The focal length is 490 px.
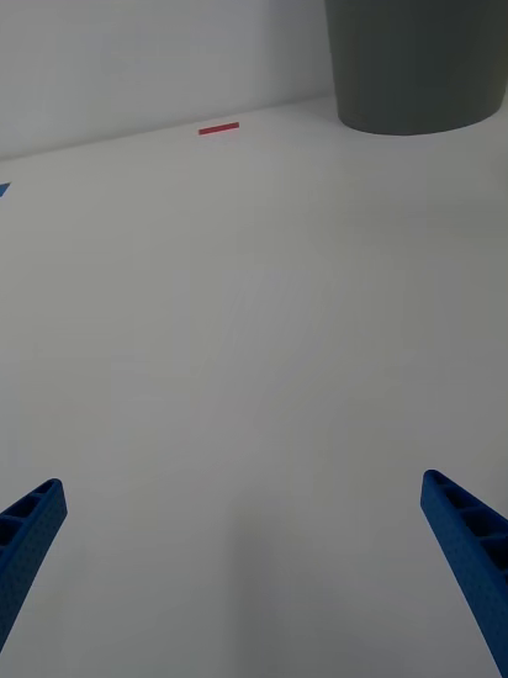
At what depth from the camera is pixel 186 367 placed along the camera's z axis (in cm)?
25.9

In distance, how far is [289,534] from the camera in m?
0.18

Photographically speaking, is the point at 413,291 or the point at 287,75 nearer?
the point at 413,291

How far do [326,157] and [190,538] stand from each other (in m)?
0.36

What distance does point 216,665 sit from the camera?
152 mm

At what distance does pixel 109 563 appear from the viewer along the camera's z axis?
0.18m

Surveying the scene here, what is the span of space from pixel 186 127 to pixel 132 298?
13.15 inches

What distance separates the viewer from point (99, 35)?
514mm

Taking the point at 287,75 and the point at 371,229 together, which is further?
the point at 287,75

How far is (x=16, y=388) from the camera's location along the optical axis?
0.877ft

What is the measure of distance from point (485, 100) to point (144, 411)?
15.91 inches

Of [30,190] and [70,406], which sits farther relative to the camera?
[30,190]

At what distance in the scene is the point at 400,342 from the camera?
0.813 feet

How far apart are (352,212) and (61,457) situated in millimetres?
256

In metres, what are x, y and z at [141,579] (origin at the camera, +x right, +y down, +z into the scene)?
(-0.042, 0.090, 0.177)

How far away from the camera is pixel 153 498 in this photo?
0.20m

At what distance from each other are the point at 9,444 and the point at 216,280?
15.5 centimetres

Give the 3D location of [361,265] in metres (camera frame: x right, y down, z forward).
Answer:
(0.067, -0.046, 0.304)

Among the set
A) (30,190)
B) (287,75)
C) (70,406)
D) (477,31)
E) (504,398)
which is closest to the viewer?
(504,398)

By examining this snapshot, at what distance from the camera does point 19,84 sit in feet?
1.75

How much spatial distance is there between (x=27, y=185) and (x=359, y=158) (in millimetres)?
338

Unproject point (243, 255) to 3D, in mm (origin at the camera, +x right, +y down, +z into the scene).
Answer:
(-7, -57, 334)

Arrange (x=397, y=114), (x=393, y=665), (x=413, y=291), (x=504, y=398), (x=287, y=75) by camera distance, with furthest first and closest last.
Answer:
(x=287, y=75), (x=397, y=114), (x=413, y=291), (x=504, y=398), (x=393, y=665)
